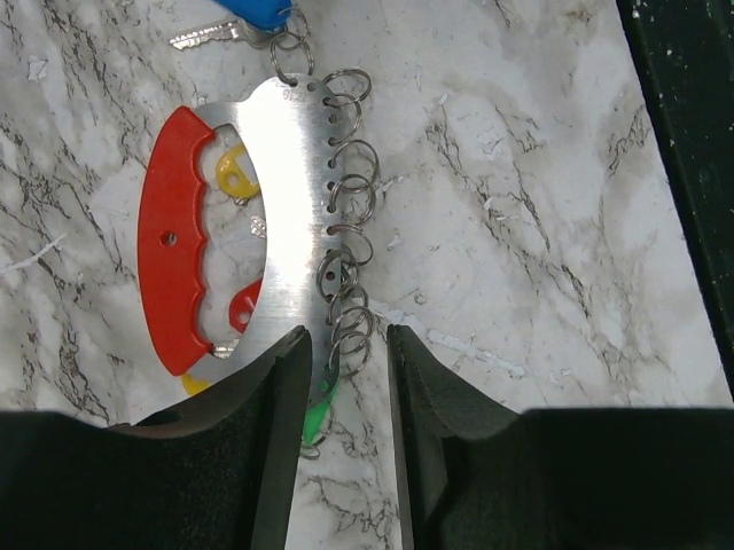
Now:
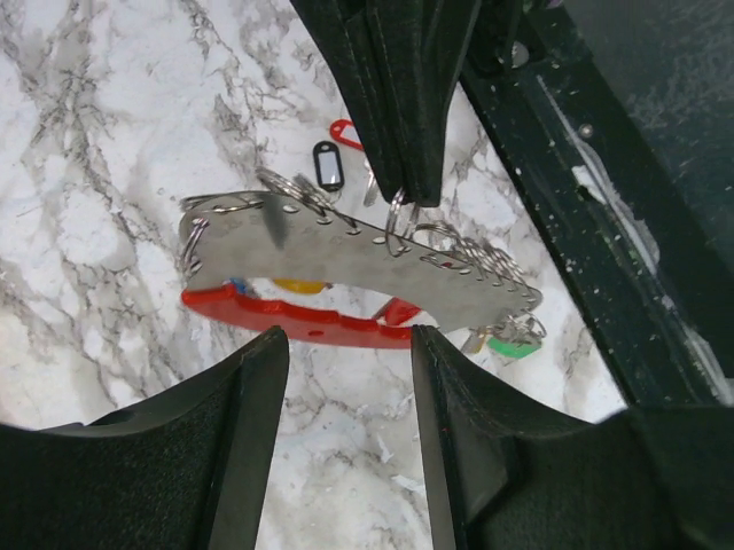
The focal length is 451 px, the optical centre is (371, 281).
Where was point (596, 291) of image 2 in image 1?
[669, 53]
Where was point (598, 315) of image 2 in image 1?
[664, 89]
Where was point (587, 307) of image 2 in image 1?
[651, 76]
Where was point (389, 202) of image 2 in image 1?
moved
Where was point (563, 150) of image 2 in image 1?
out of view
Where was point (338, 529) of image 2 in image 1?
hidden
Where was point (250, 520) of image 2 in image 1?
on the gripper
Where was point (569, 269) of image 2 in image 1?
[636, 15]
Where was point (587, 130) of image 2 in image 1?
out of view
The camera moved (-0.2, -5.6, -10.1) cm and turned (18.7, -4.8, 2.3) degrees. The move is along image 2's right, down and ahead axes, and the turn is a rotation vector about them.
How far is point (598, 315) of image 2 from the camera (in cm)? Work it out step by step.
In image 1: (664, 89)
Lens distortion: small
Corrected for the turn = (664, 89) rotated by (-18.7, 4.8, -2.3) degrees = (688, 229)
Disparity in x = 688 - 598 = 90 px
Pixels from centre = 688 - 371 = 317 px
Depth = (focal length · move right - pixels from centre · move ahead) / disparity = (451 · (-0.2) - 317 · (-10.1)) / 90 = (-90.2 - (-3201.7)) / 90 = 3111.5 / 90 = 34.6 cm
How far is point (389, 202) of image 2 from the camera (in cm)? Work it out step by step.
In image 1: it moved, so can't triangulate
Estimated depth ≈ 12.7 cm
